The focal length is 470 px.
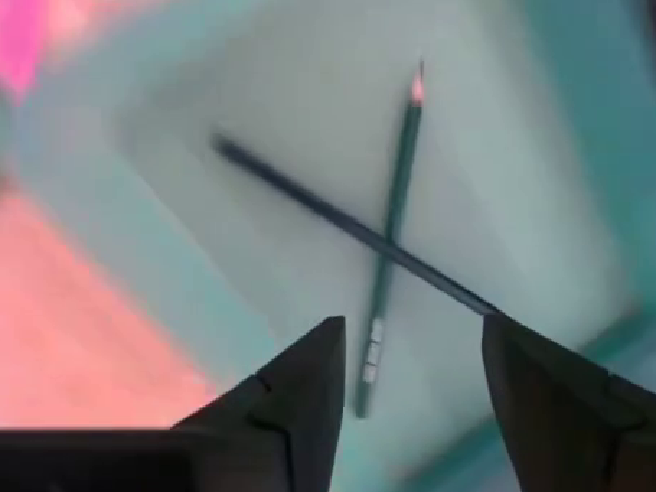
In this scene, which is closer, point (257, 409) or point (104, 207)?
point (257, 409)

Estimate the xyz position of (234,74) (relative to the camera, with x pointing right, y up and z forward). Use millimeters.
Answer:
(-37, 69, 193)

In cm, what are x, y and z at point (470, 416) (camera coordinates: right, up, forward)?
(8.1, -9.6, 25.6)

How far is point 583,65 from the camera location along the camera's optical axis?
0.181 meters

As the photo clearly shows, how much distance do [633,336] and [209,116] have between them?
0.241 metres

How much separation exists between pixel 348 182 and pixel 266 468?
0.169 metres

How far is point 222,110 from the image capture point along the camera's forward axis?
0.196 meters

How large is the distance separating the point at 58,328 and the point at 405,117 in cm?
17.7

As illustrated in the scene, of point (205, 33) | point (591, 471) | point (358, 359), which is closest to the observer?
point (591, 471)

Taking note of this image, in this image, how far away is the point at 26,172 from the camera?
0.629 feet

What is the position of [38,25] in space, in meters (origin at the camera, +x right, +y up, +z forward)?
(-0.104, 0.079, 0.178)

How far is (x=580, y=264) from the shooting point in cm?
24.1

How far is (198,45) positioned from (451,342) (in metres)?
0.181

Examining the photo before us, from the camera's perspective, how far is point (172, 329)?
220mm

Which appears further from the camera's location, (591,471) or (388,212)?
(388,212)

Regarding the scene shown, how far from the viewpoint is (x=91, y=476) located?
37 millimetres

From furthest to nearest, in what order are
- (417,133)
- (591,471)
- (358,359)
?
(358,359)
(417,133)
(591,471)

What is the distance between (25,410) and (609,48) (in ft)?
0.940

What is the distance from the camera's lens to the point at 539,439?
0.075m

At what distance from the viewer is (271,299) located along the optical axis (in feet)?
0.730

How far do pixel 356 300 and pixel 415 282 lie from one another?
3.1 centimetres

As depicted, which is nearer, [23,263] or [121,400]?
[23,263]

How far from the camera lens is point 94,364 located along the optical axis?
8.60 inches
